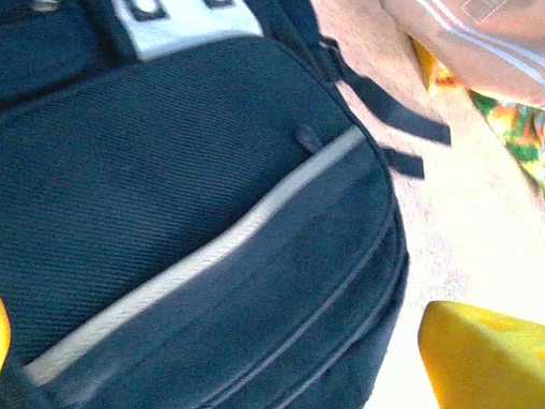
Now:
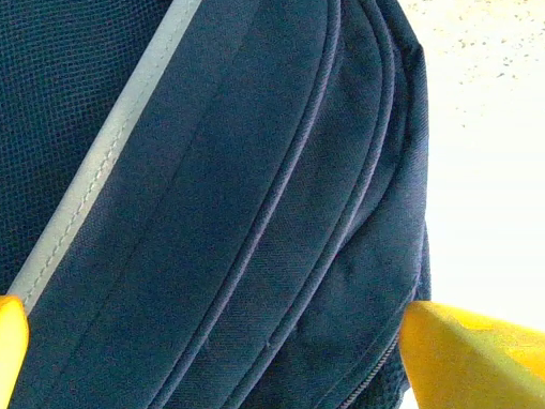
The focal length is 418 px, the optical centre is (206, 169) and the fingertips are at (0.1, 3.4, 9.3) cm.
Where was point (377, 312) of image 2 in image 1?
out of view
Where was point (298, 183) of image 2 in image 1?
[338, 297]
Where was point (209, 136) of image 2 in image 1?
[301, 244]
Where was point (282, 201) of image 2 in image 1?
[327, 310]
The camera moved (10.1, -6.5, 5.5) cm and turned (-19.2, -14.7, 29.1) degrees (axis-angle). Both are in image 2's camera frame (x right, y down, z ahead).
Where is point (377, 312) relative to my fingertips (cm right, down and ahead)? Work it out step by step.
In image 1: out of view, so can't triangulate
Estimated depth ~ 17.0 cm
Right of the camera = (x - centre x) * depth / focal length = (377 - 206) * 17.0 / 418 = 7.0 cm
Down from the camera = (y - centre y) * depth / focal length = (312 - 169) * 17.0 / 418 = 5.8 cm
Offset = (right, down, depth) - fingertips = (7.0, 5.8, 17.0) - (0.1, 3.4, 9.3) = (6.9, 2.4, 7.7) cm
If I closed now, would that point be between the fingertips? no
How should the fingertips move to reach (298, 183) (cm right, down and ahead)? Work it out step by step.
In image 1: (338, 297)
Lens distortion: small
Corrected for the turn = (338, 297) rotated by (19.2, 14.7, -29.1) degrees = (479, 47)
Disparity in x = 479 - 298 = 181 px
Pixels from centre = 479 - 206 = 273 px
Depth = (focal length * move right - pixels from centre * move ahead) / disparity = (418 * 10.1 - 273 * 5.5) / 181 = (4221.8 - 1501.5) / 181 = 2720.3 / 181 = 15.0 cm
Right of the camera = (x - centre x) * depth / focal length = (298 - 206) * 15.0 / 418 = 3.3 cm
Down from the camera = (y - centre y) * depth / focal length = (183 - 169) * 15.0 / 418 = 0.5 cm
Offset = (right, down, depth) - fingertips = (3.3, 0.5, 15.0) - (0.1, 3.4, 9.3) = (3.2, -2.9, 5.7) cm
If I closed now, would that point be between the fingertips? no
